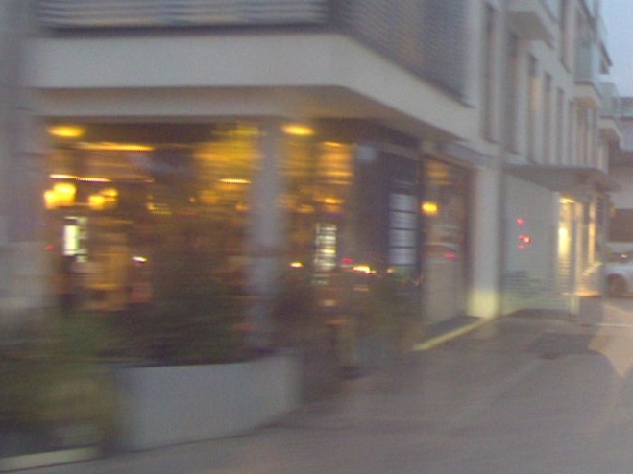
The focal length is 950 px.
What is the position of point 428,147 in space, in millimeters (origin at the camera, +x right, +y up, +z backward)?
(1608, 1241, -13639)

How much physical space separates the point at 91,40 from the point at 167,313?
3286 mm

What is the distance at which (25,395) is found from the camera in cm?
651

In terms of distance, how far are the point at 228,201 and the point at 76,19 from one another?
7.26 ft

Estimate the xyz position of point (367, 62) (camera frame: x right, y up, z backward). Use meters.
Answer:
(0.51, 1.62, -9.31)

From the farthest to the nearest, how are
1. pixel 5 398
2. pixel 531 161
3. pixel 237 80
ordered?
pixel 531 161 → pixel 237 80 → pixel 5 398

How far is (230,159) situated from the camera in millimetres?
11061

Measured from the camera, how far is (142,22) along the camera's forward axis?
373 inches

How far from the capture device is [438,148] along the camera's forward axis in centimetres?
1414

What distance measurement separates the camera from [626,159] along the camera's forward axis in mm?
50952

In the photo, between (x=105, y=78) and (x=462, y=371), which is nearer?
(x=105, y=78)

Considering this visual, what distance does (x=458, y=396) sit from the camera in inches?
374

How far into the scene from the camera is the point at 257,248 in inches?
368

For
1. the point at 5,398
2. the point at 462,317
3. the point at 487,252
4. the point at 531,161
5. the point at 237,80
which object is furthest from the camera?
the point at 531,161

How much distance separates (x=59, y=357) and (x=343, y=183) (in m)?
4.44

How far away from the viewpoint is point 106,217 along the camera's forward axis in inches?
453

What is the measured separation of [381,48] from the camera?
31.4ft

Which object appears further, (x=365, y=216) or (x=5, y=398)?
(x=365, y=216)

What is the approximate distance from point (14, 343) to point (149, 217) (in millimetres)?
4758

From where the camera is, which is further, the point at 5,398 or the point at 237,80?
the point at 237,80

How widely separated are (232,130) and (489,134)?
720 centimetres

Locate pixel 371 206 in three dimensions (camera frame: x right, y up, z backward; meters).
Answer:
(0.66, 0.35, -11.45)

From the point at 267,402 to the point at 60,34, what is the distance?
13.0 ft
